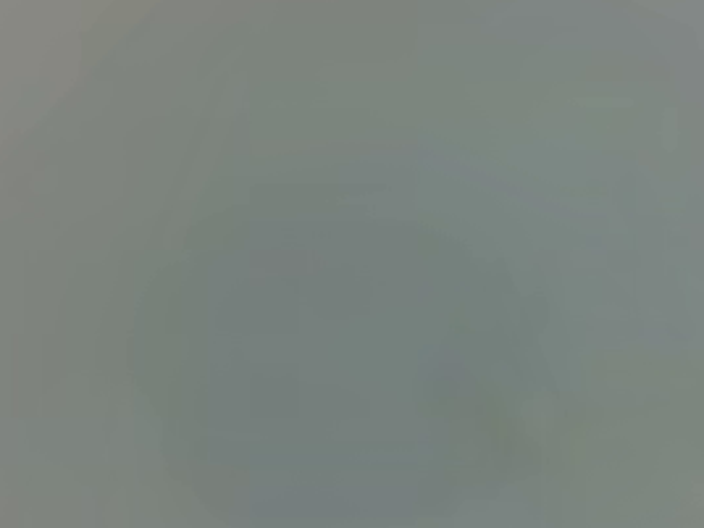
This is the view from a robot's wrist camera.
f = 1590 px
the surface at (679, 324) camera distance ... 44 centimetres.
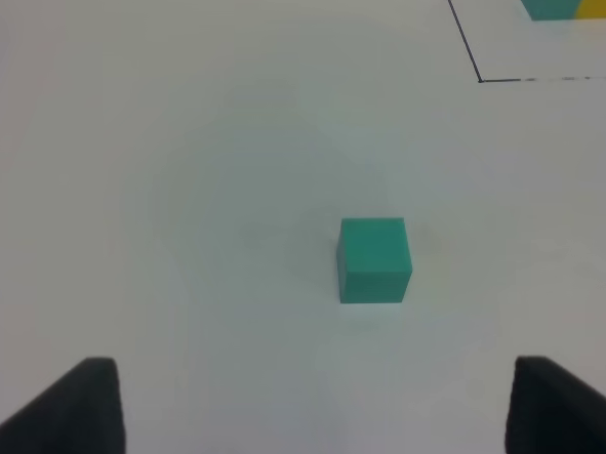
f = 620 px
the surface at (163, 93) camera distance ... 50 centimetres.
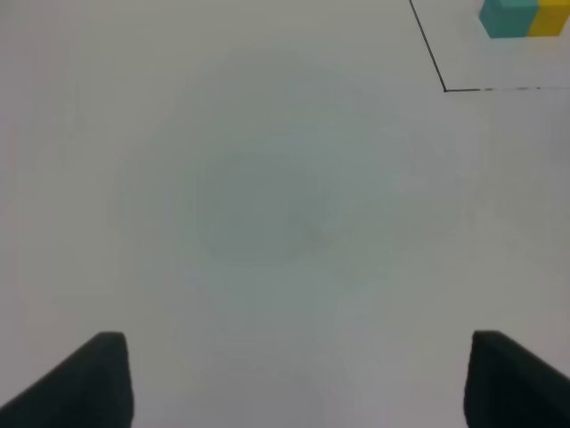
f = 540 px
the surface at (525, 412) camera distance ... 10 centimetres.
